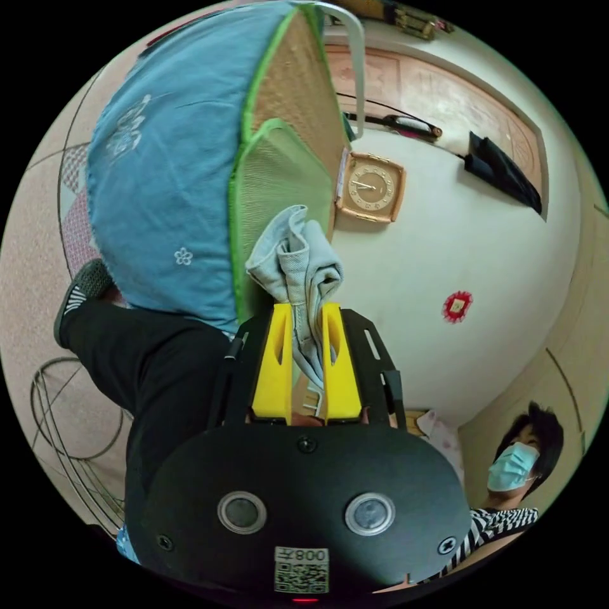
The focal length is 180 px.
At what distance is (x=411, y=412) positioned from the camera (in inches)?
84.18

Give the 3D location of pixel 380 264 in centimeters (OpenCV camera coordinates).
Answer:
(56.3, -35.4, 128.5)

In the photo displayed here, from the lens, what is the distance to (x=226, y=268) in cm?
24.6

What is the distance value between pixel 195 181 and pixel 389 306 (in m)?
1.539

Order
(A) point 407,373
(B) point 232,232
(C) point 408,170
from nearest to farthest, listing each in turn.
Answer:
(B) point 232,232 < (C) point 408,170 < (A) point 407,373

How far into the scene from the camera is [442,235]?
40.79 inches

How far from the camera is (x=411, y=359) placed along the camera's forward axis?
1687mm

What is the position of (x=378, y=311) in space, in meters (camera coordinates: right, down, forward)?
(0.619, 0.011, 1.497)

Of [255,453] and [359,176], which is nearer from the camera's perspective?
[255,453]

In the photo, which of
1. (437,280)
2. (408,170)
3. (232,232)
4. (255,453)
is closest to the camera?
(255,453)

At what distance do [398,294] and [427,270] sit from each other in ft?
1.036

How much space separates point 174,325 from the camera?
250mm

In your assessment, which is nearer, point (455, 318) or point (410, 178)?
point (410, 178)

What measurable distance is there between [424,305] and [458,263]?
18.26 inches

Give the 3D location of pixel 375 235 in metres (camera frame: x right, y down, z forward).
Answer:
(0.491, -0.548, 1.183)

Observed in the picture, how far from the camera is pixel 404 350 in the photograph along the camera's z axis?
164.5 centimetres

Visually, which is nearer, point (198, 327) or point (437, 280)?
point (198, 327)

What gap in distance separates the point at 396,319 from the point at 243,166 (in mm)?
1605

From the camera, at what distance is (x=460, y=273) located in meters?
1.124

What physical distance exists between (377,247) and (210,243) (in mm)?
1260

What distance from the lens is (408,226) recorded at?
108.4 cm

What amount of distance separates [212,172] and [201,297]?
0.187 metres

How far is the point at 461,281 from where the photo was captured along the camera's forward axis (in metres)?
1.156
